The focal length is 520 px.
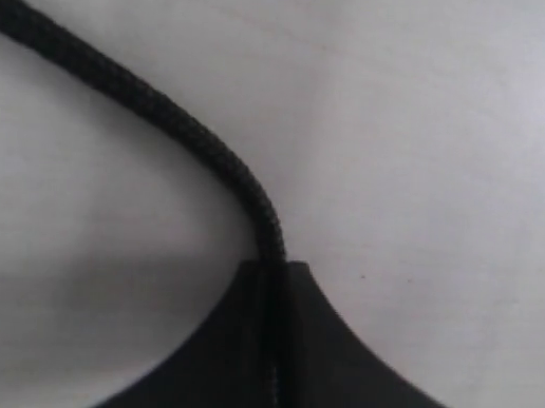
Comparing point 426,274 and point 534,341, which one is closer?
point 426,274

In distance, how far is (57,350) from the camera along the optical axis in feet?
0.337

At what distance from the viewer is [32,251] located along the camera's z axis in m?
0.094

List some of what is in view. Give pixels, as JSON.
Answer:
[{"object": "strand", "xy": [154, 108]}]

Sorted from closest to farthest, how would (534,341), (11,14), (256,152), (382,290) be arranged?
(11,14), (256,152), (382,290), (534,341)

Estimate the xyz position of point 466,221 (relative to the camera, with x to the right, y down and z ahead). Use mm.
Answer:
(48, 4, 133)

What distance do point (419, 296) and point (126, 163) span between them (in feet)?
0.267

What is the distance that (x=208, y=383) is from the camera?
0.069m

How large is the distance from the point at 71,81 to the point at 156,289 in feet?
0.145

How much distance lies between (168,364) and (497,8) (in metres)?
0.102

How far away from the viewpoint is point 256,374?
0.074m

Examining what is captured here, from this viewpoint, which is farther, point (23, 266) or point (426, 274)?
point (426, 274)

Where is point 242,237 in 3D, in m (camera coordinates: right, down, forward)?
(-0.006, 0.007, 0.111)

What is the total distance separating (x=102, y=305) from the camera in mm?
103

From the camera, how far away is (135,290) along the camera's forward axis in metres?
0.105

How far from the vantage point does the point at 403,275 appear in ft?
0.428

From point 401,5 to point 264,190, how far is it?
0.048 m

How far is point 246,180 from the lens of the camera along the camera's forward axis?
0.105 metres
